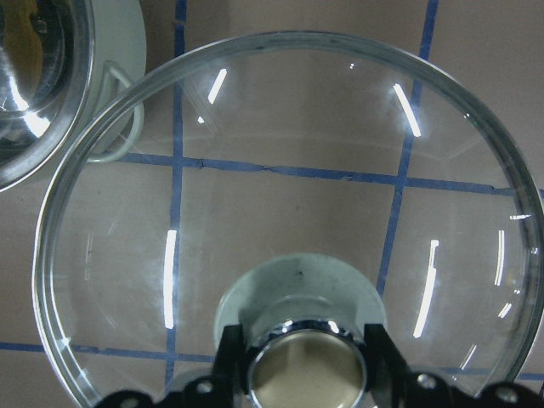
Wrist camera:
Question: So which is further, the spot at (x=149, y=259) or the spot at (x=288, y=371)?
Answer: spot at (x=149, y=259)

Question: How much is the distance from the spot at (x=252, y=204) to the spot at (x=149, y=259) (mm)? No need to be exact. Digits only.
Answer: 127

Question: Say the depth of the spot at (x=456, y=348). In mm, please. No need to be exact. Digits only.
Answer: 400

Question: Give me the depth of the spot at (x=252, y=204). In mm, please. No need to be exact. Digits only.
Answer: 424

